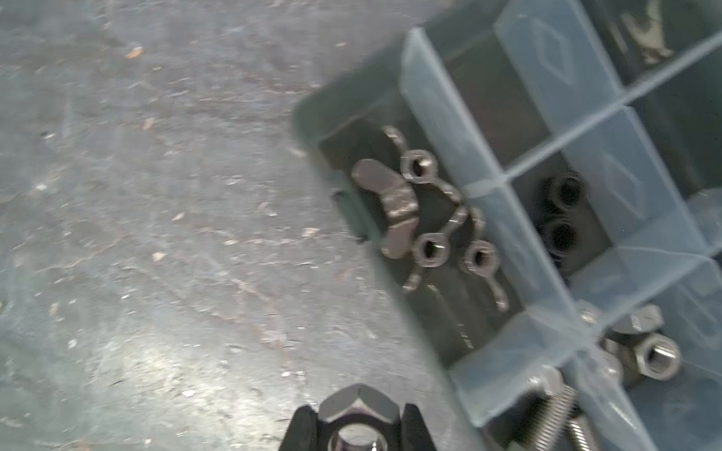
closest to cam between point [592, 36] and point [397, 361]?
point [592, 36]

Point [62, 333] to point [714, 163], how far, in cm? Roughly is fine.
38 centimetres

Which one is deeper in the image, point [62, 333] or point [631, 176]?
point [62, 333]

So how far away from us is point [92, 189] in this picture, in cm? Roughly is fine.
20 centimetres

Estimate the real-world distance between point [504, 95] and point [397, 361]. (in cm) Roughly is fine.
16 centimetres

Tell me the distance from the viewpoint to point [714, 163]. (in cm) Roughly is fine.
20 centimetres

